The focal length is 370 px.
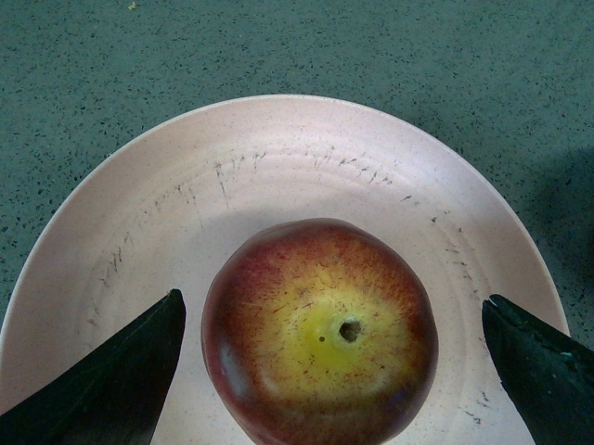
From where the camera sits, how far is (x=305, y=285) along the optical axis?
100 millimetres

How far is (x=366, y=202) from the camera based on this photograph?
19.7cm

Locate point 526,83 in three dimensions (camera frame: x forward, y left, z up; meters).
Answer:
(0.261, -0.164, 0.103)

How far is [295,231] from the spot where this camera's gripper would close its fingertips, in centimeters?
2.5

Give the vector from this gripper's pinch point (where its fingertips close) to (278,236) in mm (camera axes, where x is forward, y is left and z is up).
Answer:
(10, 14, 19)

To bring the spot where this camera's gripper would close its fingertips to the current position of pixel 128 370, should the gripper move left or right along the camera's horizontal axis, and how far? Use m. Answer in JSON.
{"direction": "left", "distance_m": 0.043}

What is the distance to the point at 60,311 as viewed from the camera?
0.496 ft

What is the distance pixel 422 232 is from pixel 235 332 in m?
0.125

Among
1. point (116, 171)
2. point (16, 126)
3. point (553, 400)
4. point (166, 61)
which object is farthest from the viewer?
point (166, 61)

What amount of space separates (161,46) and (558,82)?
281 millimetres

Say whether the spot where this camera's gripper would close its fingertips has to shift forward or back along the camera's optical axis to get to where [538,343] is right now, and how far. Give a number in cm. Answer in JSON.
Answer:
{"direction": "back", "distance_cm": 2.2}

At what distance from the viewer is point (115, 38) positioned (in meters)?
0.249

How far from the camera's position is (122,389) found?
0.072 metres

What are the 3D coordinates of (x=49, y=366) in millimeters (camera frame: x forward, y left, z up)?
(141, 95, -53)

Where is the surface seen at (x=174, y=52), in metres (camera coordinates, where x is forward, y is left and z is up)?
(0.246, 0.082, 0.118)

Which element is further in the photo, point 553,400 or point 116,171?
point 116,171

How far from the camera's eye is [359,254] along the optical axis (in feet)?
0.347

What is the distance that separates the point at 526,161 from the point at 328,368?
0.204 m

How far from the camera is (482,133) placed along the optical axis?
23.5 cm

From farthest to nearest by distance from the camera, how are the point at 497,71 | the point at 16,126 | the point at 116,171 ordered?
the point at 497,71
the point at 16,126
the point at 116,171

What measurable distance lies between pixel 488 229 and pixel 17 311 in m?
0.205

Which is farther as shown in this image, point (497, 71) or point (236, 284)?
point (497, 71)

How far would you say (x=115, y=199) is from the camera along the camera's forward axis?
0.173 meters

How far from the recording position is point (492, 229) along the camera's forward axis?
0.582ft

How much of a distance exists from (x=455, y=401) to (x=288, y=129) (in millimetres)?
153

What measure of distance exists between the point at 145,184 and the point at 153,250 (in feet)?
0.108
